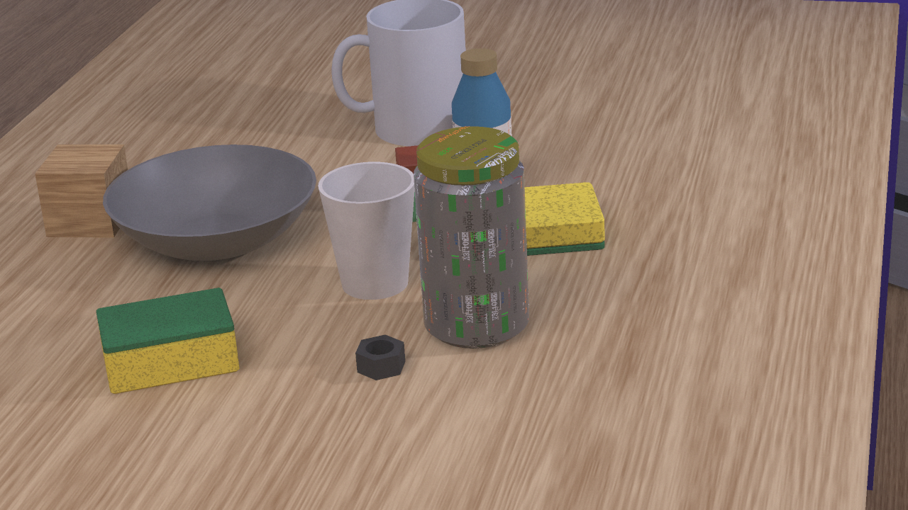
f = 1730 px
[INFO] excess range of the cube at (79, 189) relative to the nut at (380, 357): 0.2 m.
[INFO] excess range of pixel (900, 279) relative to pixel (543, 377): 1.4 m.
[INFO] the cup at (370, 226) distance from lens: 1.3 m.
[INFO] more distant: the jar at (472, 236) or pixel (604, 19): Pixel (604, 19).
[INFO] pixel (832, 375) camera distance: 1.2 m.
